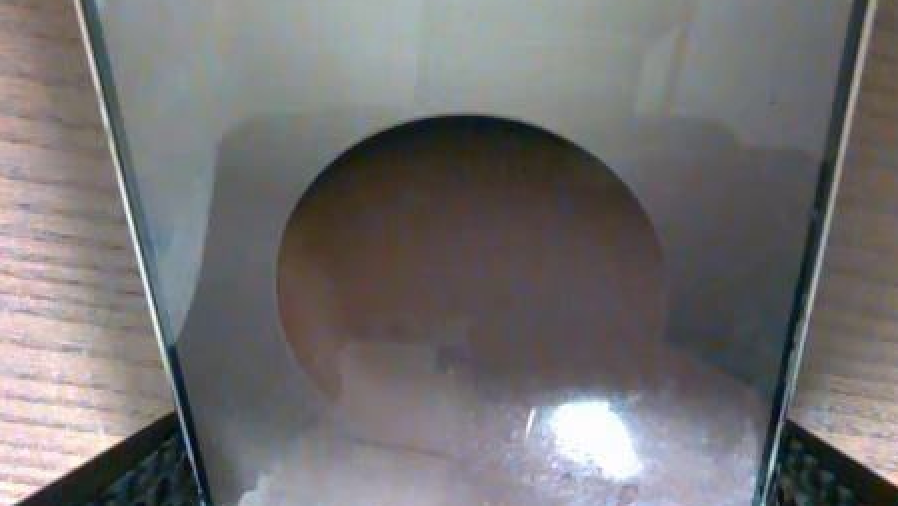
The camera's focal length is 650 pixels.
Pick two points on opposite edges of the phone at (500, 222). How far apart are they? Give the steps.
Physical size: about 8.2 cm
Edge pixels: (129, 222), (829, 222)
Size in pixels = 829 - 129 = 700 px
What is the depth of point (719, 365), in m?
0.082
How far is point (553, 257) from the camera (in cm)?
7.7
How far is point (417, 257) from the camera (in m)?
0.077
